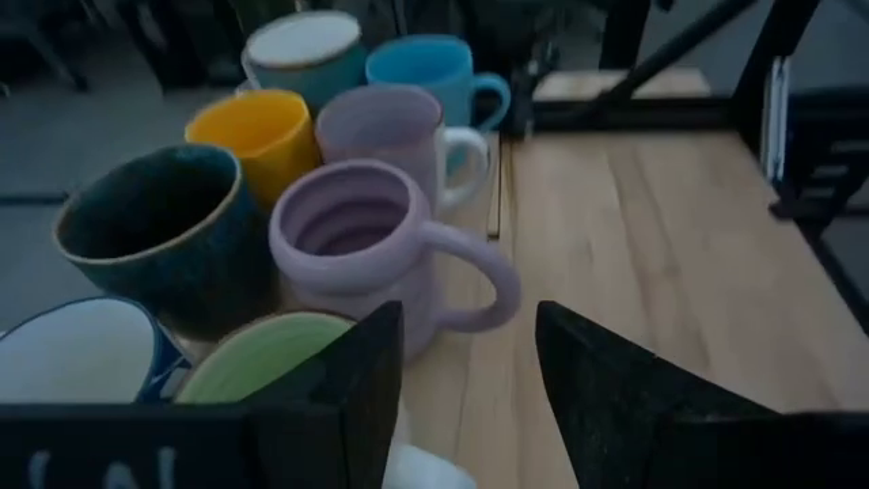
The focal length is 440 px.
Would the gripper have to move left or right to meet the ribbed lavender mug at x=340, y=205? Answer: Left
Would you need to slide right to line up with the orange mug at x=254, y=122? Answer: No
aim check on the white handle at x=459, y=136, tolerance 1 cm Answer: No
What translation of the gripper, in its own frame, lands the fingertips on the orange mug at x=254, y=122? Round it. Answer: Left: 0.15 m; up: 0.03 m; forward: 0.25 m
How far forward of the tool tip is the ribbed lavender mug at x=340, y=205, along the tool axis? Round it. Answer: About 0.16 m
